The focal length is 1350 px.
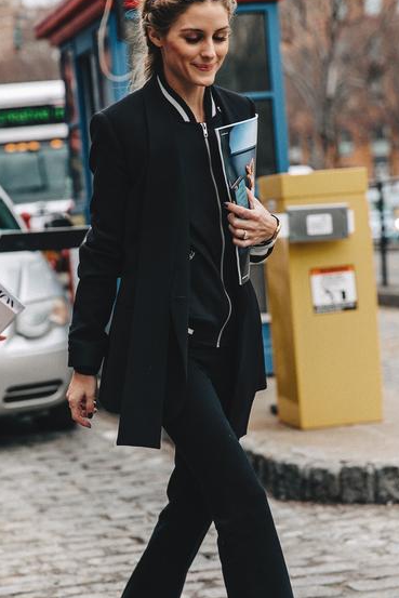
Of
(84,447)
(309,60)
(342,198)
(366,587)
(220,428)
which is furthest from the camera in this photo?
(309,60)

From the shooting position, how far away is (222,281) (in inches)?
129

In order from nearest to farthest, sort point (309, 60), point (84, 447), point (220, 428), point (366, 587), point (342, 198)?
point (220, 428) < point (366, 587) < point (342, 198) < point (84, 447) < point (309, 60)

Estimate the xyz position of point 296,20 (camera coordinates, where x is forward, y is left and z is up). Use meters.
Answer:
(29.76, -2.15, 6.17)

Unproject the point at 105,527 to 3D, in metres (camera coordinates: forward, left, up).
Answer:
(5.81, 0.40, -0.98)

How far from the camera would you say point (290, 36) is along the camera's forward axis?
30.2 meters

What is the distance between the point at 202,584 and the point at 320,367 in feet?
6.74

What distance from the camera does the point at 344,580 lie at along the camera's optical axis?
4760 mm

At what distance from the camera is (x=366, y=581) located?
4.72m

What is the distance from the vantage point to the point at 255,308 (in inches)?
133

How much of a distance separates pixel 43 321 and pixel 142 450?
1.03 m

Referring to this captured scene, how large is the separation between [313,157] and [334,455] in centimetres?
3061

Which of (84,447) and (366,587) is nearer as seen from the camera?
(366,587)

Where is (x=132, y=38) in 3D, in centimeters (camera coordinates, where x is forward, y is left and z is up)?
(376, 19, 73)

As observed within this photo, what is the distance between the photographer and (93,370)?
3.30 meters

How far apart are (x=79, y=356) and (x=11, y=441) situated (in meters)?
5.12

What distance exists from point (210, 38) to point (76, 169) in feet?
25.7

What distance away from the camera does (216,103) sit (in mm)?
3381

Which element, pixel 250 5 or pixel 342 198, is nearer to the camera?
pixel 342 198

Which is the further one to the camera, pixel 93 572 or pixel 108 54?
pixel 108 54

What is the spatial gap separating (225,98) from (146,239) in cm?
46

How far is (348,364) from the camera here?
21.9 feet

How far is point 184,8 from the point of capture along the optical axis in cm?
321
